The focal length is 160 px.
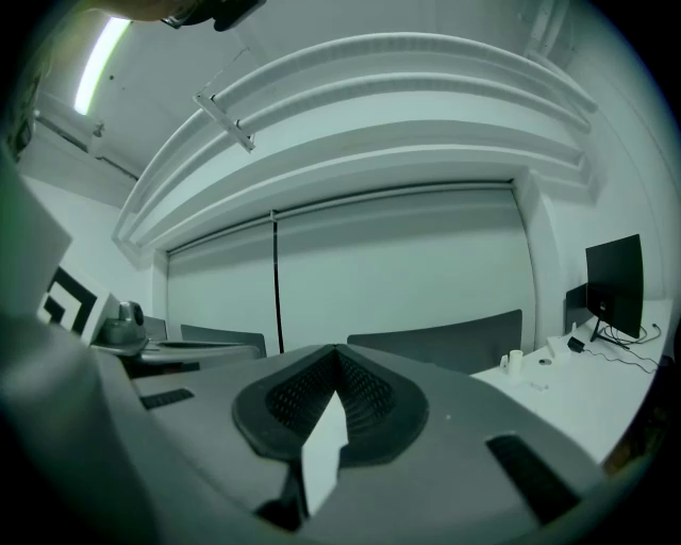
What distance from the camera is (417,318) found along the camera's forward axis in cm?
80.6

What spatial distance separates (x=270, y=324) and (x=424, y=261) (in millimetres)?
1031

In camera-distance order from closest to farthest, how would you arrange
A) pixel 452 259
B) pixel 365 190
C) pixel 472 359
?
1. pixel 472 359
2. pixel 452 259
3. pixel 365 190

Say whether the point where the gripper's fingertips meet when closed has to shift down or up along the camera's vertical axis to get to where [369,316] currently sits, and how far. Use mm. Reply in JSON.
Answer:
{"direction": "down", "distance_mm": 215}

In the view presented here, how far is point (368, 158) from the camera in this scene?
0.77 metres

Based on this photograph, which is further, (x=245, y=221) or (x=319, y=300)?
(x=245, y=221)

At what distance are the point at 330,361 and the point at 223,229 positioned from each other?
1510 mm

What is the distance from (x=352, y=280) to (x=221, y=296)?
106.6 cm

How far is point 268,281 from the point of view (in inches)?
40.82

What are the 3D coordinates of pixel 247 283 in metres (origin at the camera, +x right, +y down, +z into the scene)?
(-0.687, 0.112, 1.075)

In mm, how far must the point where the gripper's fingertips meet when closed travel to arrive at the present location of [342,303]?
816

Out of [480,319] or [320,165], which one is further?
[320,165]

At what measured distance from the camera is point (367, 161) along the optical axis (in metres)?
0.77

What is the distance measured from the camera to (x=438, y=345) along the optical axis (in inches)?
21.26

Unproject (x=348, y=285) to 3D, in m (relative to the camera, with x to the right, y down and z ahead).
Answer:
(0.040, 0.100, 0.913)

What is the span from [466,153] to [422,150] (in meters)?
0.26

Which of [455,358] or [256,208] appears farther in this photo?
[256,208]

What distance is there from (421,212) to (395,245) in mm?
268

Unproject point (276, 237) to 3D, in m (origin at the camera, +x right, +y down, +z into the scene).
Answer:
(-0.457, -0.213, 1.069)

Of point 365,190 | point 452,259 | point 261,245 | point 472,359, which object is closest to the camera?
point 472,359

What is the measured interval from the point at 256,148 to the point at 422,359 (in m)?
1.48

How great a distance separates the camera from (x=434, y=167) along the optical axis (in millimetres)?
731

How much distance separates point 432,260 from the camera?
2.716 feet

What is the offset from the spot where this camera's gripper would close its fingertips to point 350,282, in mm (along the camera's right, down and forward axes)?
(59, 28, 807)

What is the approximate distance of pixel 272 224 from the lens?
109.0 cm

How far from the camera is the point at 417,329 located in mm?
565

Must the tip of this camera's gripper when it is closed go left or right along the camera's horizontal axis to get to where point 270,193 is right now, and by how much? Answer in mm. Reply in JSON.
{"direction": "left", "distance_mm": 423}
